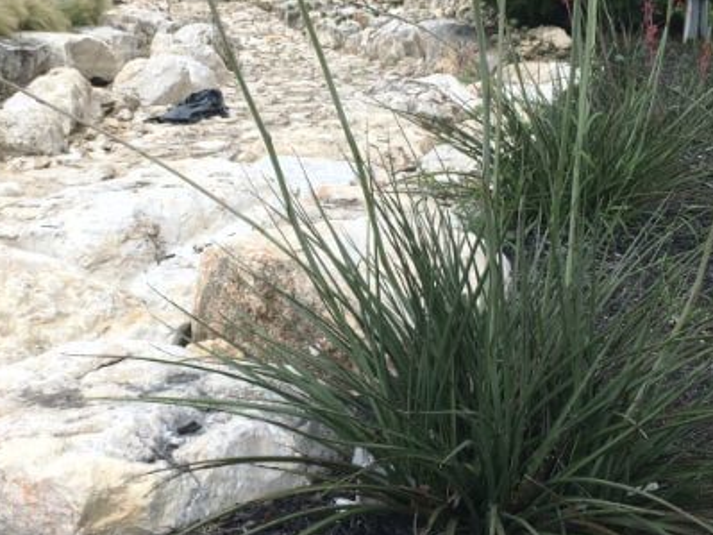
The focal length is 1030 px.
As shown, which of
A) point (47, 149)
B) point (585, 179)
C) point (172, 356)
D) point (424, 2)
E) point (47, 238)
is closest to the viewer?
point (172, 356)

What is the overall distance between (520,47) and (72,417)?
333 inches

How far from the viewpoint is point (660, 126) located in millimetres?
3951

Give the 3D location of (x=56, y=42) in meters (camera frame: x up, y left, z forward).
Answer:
(2.05, 2.73, 9.10)

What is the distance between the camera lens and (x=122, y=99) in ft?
27.3

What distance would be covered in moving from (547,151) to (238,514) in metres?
2.01

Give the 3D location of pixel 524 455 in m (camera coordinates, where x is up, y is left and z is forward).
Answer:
(-0.30, -0.27, 1.71)

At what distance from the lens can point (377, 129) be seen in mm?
5329

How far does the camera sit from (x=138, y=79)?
342 inches

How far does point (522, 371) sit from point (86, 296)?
73.7 inches

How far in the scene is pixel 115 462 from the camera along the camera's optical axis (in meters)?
1.84

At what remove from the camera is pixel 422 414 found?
5.22 feet

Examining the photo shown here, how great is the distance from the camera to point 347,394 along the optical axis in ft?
6.05

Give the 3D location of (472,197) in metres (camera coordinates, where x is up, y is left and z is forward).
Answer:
(0.23, -0.37, 3.35)

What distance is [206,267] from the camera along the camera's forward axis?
2691mm

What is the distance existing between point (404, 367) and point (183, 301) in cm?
156

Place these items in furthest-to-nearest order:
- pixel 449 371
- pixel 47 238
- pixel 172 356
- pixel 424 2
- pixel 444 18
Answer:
pixel 424 2, pixel 444 18, pixel 47 238, pixel 172 356, pixel 449 371

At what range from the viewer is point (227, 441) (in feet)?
6.29

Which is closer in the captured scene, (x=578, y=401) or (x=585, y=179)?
(x=578, y=401)

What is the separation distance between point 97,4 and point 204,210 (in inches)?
361

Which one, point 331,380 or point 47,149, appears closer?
point 331,380

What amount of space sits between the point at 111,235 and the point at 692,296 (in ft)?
8.96
